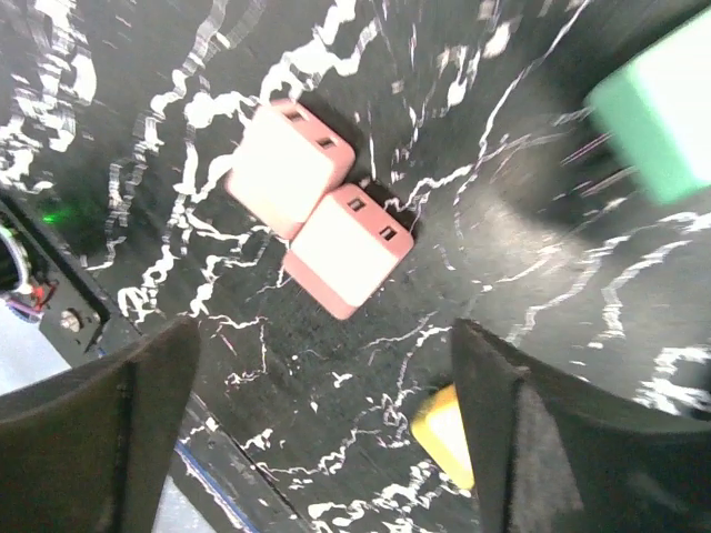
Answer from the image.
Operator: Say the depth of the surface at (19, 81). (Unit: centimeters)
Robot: 30.2 centimeters or so.
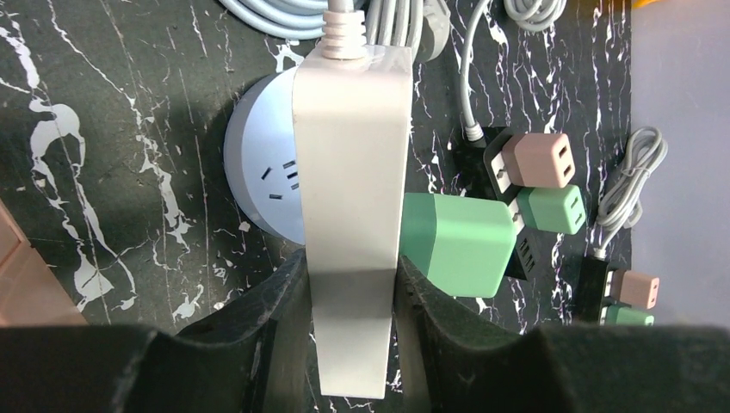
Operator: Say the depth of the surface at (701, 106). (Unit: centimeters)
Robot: 52.6 centimeters or so.
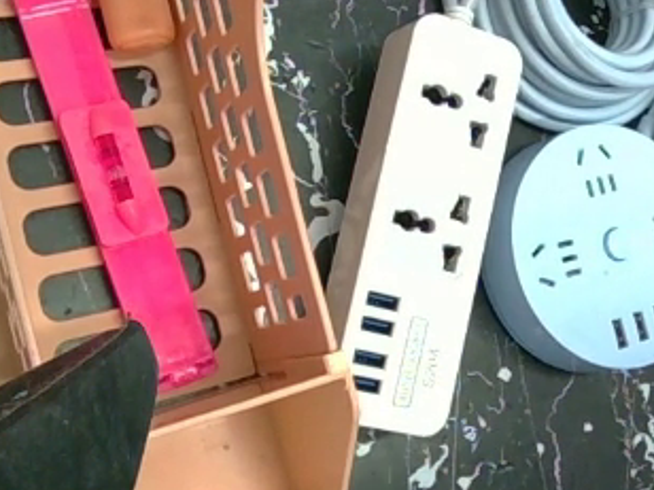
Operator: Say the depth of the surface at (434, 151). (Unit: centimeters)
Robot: 34.7 centimeters or so.
